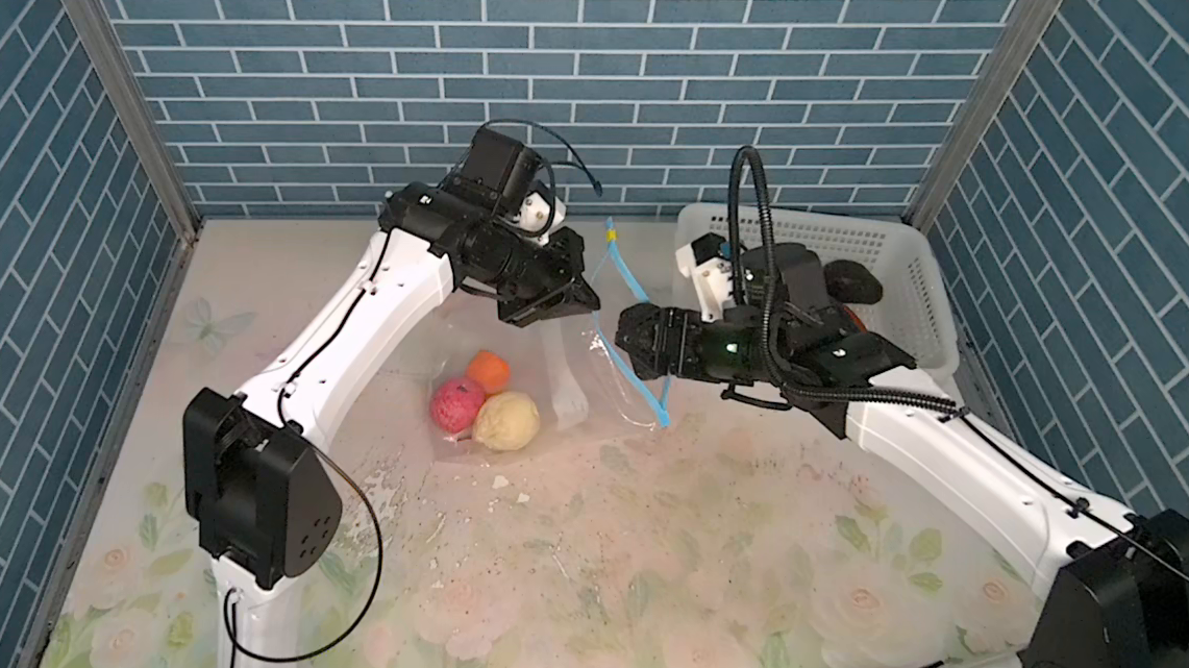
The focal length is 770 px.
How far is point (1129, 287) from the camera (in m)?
0.840
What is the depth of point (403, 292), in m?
0.565
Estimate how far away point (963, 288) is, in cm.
116.3
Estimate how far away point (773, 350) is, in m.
0.641
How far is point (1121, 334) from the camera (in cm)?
85.1
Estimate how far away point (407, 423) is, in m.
1.000
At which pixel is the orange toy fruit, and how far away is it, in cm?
(493, 374), 98.5 cm
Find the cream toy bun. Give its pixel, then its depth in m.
(504, 421), 0.941 m
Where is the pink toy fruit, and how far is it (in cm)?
(454, 405), 94.6 cm
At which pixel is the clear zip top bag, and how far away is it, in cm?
(501, 389), 96.1 cm
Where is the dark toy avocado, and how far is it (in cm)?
(847, 280), 109.2 cm
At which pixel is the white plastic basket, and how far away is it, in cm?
(917, 321), 103.5 cm
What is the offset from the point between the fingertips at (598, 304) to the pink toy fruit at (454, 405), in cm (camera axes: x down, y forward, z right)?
12.7, 13.2, -16.5
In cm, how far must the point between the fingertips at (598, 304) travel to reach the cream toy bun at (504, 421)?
21.9
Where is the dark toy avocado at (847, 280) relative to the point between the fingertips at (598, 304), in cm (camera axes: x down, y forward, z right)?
-2.8, 27.8, 38.1
